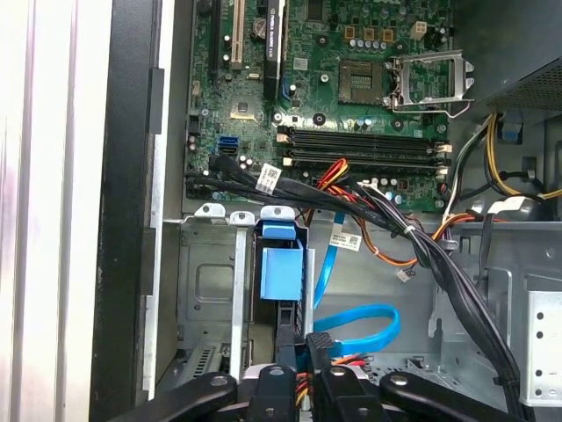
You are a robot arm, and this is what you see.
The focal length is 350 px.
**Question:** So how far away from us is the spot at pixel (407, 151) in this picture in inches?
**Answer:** 12.6 inches

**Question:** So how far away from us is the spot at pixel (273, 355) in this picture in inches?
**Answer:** 7.1 inches

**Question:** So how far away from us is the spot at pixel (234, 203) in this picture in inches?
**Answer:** 12.8 inches

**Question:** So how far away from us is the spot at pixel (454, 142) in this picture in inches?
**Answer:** 13.4 inches

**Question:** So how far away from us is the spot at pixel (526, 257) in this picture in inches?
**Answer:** 9.0 inches

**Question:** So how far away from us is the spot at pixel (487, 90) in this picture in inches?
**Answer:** 11.3 inches

